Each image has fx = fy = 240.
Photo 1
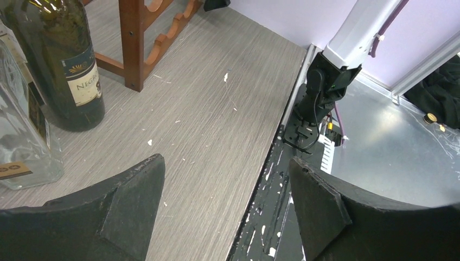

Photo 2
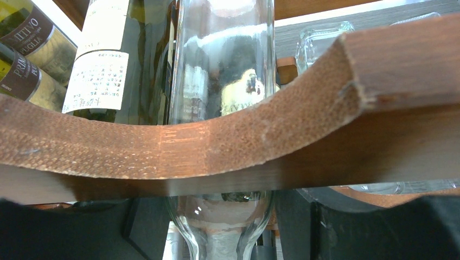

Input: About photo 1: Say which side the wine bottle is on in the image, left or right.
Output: Left.
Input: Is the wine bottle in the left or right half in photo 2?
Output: Left.
